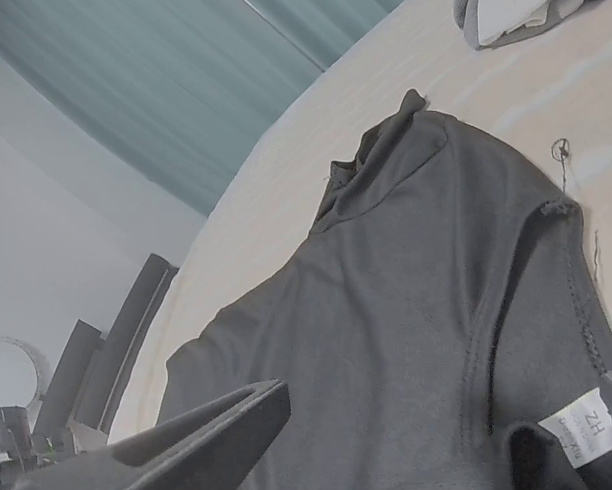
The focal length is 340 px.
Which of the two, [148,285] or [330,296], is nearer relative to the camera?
[330,296]

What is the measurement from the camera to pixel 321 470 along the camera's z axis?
175mm

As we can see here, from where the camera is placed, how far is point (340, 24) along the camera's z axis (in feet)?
4.55

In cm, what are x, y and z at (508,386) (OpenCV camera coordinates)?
(7.1, 5.6, 10.8)

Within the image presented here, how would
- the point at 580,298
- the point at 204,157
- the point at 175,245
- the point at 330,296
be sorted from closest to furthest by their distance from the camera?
the point at 580,298 → the point at 330,296 → the point at 204,157 → the point at 175,245

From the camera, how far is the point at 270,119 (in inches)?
75.52

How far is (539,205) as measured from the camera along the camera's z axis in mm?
118

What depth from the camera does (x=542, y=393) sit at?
95 millimetres

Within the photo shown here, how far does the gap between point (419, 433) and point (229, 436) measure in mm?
91

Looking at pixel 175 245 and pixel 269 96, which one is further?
pixel 175 245

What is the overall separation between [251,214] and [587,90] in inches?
24.98

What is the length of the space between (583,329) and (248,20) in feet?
5.99

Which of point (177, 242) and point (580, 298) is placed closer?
point (580, 298)

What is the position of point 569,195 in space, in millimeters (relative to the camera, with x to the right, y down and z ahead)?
(117, -22, 122)

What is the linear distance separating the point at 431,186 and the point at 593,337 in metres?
0.15

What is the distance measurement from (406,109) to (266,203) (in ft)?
1.32

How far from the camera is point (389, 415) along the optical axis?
153 millimetres

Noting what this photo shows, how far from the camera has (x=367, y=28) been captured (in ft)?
4.48

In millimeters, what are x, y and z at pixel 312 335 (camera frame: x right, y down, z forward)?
(3, 65, 251)

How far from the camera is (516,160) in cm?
14.9

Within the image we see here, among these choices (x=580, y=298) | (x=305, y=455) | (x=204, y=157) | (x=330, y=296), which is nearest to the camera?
(x=580, y=298)

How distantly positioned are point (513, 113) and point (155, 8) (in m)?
2.01

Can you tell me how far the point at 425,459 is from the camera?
0.401 feet
